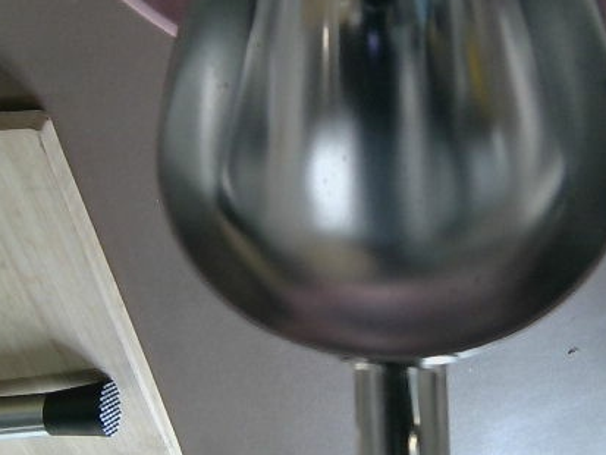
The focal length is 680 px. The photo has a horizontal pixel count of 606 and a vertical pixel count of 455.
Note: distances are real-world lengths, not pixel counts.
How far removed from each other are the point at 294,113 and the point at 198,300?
0.276 meters

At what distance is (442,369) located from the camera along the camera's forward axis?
0.117m

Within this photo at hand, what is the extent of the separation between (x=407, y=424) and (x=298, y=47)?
70 mm

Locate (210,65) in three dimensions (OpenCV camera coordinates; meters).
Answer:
(-0.018, -0.031, 0.133)

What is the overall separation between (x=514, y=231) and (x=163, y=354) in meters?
0.329

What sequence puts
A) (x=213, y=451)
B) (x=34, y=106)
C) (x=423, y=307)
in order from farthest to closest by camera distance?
(x=213, y=451) > (x=34, y=106) > (x=423, y=307)

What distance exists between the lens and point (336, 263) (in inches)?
4.72

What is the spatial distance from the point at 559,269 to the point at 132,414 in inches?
14.07

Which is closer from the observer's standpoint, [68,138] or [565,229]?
[565,229]

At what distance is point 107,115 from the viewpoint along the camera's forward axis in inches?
12.10

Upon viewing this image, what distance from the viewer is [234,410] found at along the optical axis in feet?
1.504

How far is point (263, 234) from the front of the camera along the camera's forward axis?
0.125 m

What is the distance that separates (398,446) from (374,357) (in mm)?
16

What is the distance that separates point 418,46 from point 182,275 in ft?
0.891

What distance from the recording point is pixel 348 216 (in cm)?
11.9

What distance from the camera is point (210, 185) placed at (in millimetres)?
130

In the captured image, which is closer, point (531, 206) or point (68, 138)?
point (531, 206)

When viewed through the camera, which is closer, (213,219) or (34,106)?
(213,219)

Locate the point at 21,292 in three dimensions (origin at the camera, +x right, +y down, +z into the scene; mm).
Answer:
(-143, 34, 354)

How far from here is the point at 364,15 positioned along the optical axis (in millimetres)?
123

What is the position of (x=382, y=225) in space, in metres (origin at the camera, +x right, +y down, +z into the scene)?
(0.014, 0.000, 0.118)

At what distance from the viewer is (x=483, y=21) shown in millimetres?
126

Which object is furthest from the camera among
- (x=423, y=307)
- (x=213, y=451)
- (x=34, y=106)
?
(x=213, y=451)
